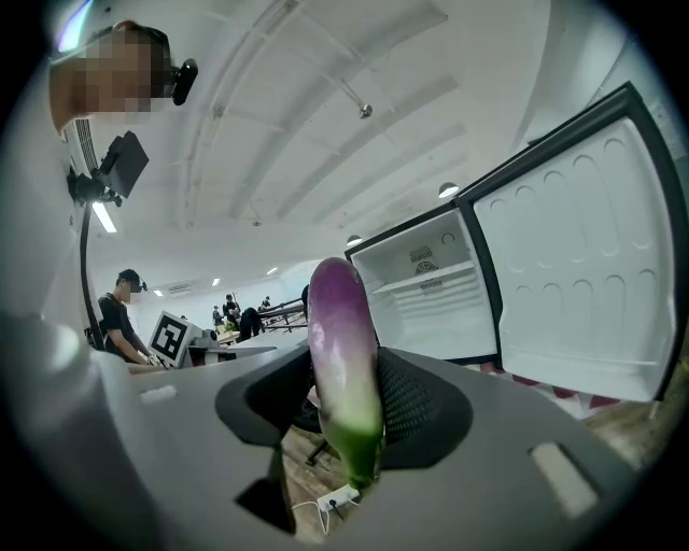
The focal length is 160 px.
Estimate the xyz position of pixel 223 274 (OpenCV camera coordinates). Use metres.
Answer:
(-3.661, 0.083, 4.241)

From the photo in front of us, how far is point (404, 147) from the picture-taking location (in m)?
3.04

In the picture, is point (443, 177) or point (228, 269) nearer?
point (443, 177)

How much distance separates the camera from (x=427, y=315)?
2.137 feet

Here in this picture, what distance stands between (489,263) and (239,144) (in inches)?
131.44

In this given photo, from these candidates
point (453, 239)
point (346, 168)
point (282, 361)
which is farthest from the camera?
point (346, 168)

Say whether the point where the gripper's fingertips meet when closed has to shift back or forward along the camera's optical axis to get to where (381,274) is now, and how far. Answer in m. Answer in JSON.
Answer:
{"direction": "forward", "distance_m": 0.597}

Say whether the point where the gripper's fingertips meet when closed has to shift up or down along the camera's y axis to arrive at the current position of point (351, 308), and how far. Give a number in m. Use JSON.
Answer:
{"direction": "up", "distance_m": 0.031}

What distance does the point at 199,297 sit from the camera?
3.78 meters

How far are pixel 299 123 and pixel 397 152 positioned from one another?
90.87 inches

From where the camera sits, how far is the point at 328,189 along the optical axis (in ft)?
13.17

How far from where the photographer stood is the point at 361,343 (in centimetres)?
9.1

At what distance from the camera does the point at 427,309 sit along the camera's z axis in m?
0.65

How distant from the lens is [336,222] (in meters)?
5.56

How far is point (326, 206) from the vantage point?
15.456 feet

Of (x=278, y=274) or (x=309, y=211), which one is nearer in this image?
(x=309, y=211)

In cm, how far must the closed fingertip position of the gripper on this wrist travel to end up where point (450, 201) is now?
45.1

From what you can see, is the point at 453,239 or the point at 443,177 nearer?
the point at 453,239

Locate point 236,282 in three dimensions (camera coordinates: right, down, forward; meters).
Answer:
(-3.434, 0.325, 4.586)

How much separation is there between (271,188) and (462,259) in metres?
3.98

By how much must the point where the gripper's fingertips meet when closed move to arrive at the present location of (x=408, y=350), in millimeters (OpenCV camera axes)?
(252, 249, 464)

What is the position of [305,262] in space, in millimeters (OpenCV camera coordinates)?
(-1410, -361, 5653)

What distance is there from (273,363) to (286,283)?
565.2 centimetres

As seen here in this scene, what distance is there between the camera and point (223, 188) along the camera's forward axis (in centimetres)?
269.3

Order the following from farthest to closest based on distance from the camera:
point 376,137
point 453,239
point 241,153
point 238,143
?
point 376,137 → point 241,153 → point 238,143 → point 453,239

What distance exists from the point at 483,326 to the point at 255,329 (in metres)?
2.81

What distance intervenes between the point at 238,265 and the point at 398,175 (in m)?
5.23
